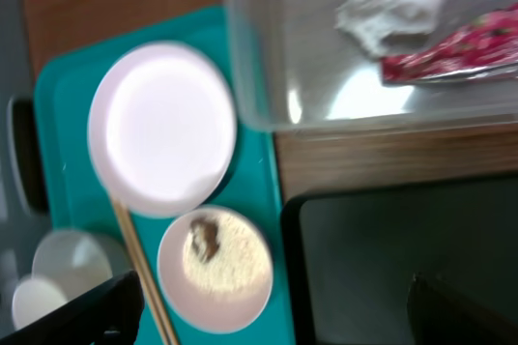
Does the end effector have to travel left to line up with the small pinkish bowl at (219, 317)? yes
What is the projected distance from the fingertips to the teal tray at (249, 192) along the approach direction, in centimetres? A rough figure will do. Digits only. 22
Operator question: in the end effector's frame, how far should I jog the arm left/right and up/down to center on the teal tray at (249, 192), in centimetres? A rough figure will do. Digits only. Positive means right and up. [-3, -9]
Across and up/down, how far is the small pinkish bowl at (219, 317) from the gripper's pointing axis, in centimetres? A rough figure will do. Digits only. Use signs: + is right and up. [-6, -20]
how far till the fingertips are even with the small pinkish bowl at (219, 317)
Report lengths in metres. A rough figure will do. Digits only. 0.16
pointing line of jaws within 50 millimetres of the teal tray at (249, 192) no
